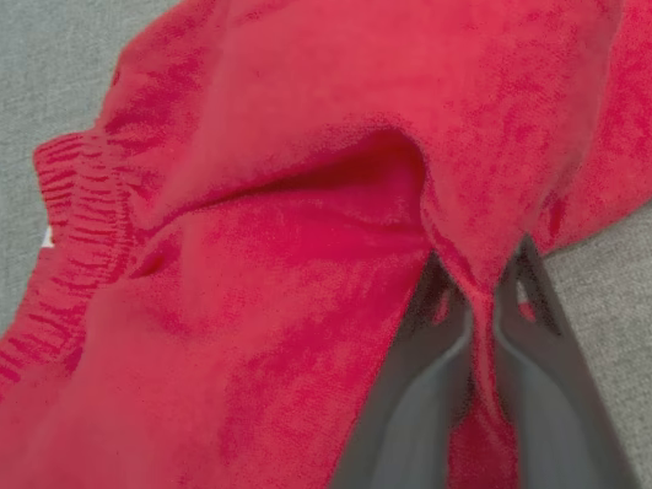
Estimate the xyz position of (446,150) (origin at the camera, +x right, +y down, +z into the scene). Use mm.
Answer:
(16, -13, 81)

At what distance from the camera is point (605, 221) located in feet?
0.478

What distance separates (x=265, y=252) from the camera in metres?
0.114

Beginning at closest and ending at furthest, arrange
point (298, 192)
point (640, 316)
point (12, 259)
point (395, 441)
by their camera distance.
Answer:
point (395, 441), point (298, 192), point (640, 316), point (12, 259)

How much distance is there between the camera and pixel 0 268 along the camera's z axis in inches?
8.56

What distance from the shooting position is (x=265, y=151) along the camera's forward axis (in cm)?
10.0

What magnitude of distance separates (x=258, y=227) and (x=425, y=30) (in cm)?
4.8

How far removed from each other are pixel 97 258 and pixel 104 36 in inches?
4.79

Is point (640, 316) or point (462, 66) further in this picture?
point (640, 316)

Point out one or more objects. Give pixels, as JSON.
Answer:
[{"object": "garment", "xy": [361, 164]}]

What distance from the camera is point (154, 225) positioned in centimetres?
14.8

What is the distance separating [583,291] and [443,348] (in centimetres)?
9.3

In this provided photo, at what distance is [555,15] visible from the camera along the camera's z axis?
0.263 feet

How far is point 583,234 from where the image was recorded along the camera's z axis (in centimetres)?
14.8

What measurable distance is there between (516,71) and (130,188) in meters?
0.106

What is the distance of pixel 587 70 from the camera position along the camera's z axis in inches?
3.36

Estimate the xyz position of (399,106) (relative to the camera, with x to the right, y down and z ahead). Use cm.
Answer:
(1.0, -1.9, 8.3)

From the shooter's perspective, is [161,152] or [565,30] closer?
[565,30]
